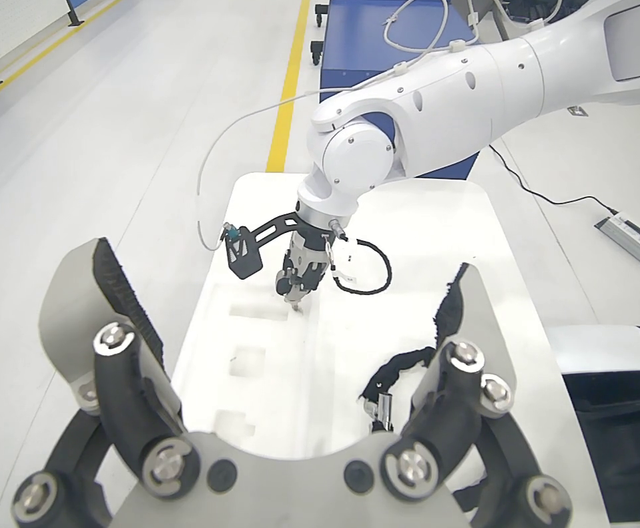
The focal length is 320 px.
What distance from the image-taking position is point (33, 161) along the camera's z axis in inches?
67.09

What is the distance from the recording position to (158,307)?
122.4 centimetres

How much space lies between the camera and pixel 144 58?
2.513 meters

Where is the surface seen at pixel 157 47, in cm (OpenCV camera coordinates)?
(-145.7, -195.9, 263.6)

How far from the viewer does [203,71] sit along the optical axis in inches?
92.96

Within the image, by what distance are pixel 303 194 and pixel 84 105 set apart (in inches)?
102.37

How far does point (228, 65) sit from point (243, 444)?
9.129 ft

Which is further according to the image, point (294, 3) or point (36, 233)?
point (294, 3)

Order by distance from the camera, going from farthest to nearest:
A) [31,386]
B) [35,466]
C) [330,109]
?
[31,386], [35,466], [330,109]

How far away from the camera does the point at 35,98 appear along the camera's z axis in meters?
2.132

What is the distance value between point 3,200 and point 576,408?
2538 mm

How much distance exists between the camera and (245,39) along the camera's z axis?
272.5 centimetres

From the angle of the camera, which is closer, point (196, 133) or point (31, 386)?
point (31, 386)

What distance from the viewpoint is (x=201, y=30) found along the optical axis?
2.859 m

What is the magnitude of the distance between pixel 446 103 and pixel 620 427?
904mm

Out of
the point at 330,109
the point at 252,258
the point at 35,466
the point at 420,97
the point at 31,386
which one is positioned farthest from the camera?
the point at 31,386

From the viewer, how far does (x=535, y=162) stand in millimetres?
1868

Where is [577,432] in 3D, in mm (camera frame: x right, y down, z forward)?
(368, 241, 463)

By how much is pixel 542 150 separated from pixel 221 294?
218.4 cm

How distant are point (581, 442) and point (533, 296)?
1048 millimetres

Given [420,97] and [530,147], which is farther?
[530,147]

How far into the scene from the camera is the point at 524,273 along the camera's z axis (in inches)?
56.12

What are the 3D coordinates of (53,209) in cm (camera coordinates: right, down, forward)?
(-136.0, -27.4, 148.5)
